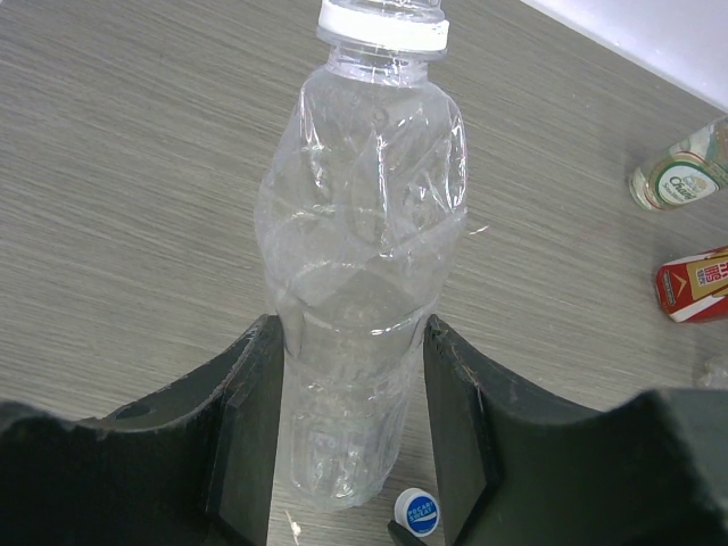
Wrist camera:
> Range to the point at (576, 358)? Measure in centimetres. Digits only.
42
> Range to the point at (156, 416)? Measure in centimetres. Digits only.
7
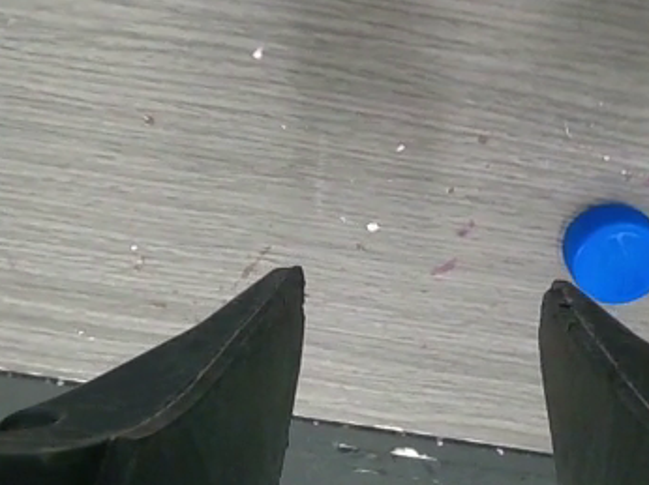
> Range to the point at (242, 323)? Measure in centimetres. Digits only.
12
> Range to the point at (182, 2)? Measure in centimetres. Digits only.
21
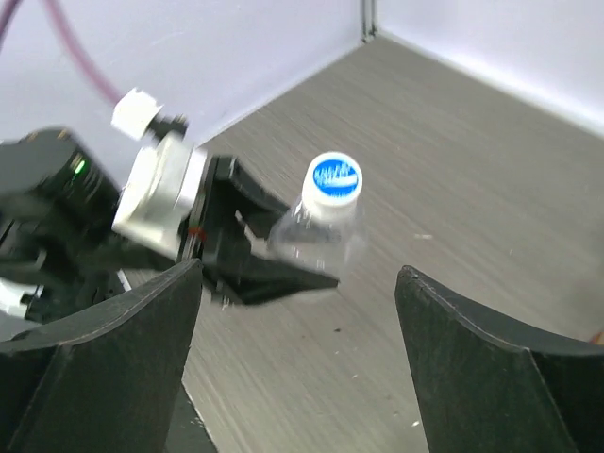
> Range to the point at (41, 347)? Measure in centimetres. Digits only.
6
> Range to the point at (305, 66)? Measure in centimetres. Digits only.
83
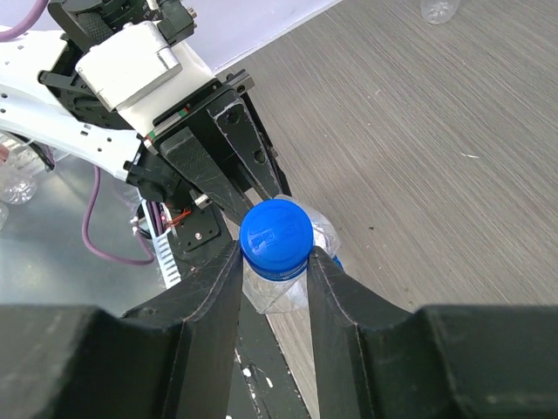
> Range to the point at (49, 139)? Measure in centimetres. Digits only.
43
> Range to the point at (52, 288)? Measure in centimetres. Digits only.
60
